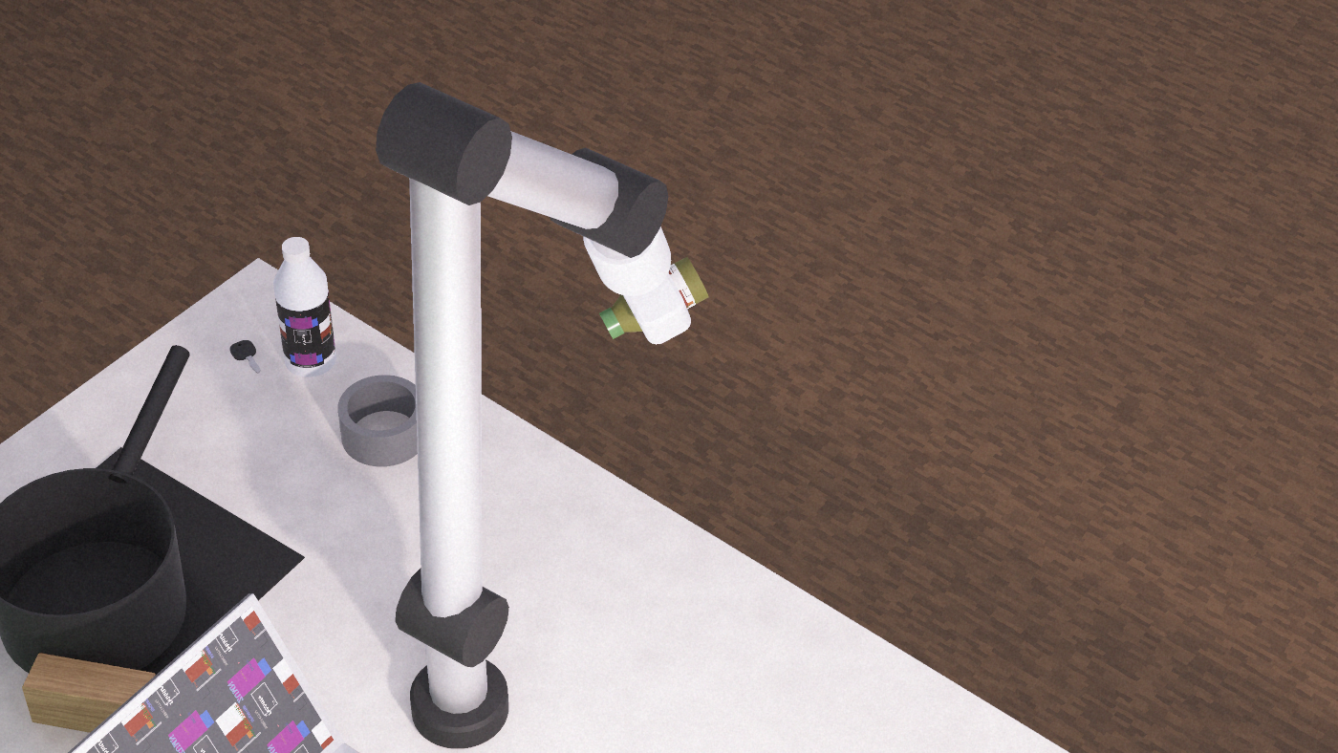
Q: closer one? the bottle seen at (304, 311) / the surface at (62, 339)
Answer in JSON.
A: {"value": "bottle seen at (304, 311)"}
Q: Is it the case that the surface at (124, 337) lies farther from the camera than the pot seen at (95, 557)? Answer in JSON.
A: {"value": true}
Q: Estimate depth: the block seen at (77, 691). Report lengths in cm. Answer in JSON.
A: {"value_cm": 235}
Q: Compare the depth of the surface at (420, 391) and the surface at (679, 247); which is closer to the camera? Answer in JSON.
A: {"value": "surface at (420, 391)"}
